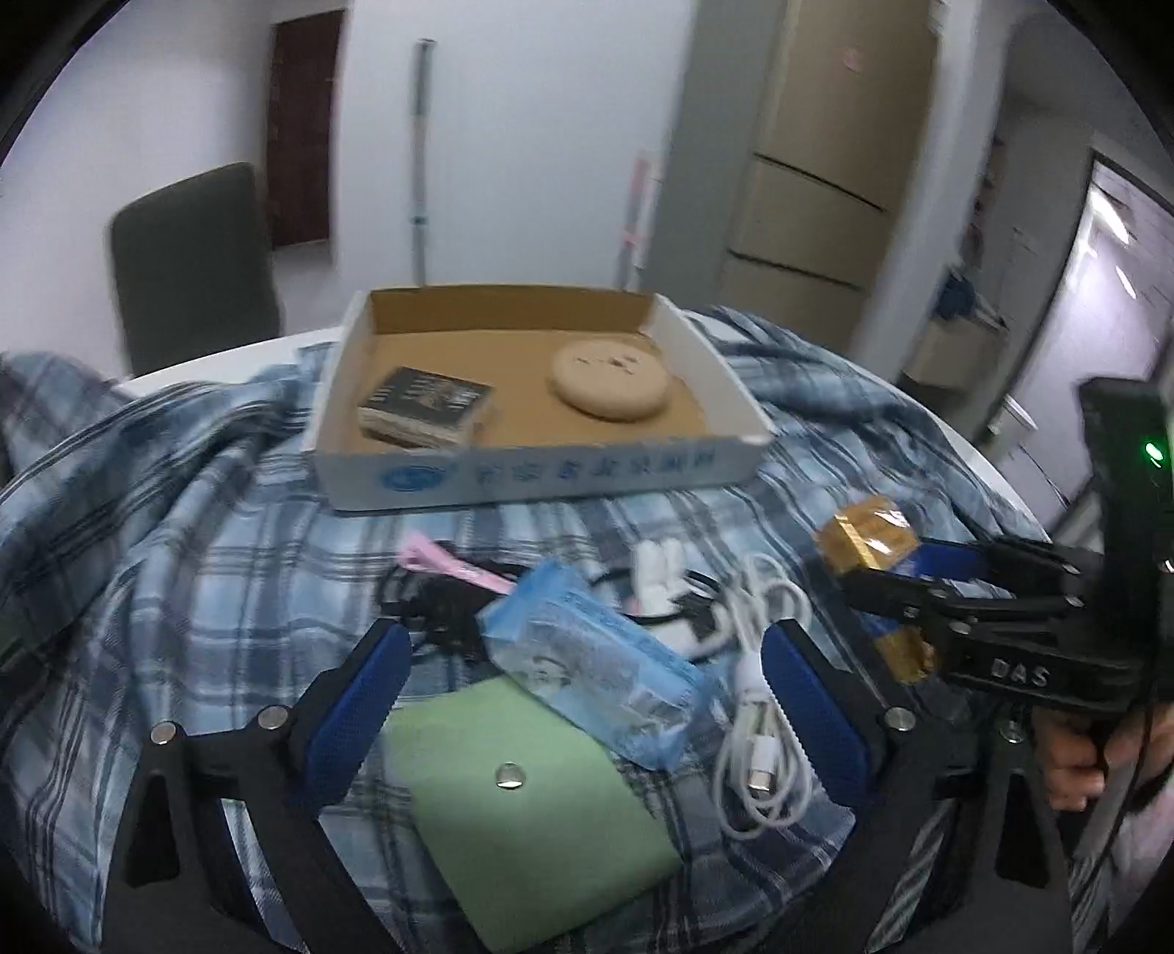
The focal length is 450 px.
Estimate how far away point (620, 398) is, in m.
0.28
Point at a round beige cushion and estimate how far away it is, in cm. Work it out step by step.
Pixel: (608, 382)
Opposite edges: (550, 371), (670, 387)
Size in pixels = √((670 − 550)² + (387 − 371)²) = 121 px
Real size ≈ 8.1 cm
Distance = focal length × real size / size in pixels = 450 × 8.1 / 121 = 30.1 cm
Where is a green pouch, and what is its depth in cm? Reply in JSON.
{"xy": [529, 807], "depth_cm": 12.0}
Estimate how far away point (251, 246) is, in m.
0.63
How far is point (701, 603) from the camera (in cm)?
16.7
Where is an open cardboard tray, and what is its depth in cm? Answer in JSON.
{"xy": [543, 478], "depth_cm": 21.4}
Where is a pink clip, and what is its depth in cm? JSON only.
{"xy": [434, 561], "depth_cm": 16.3}
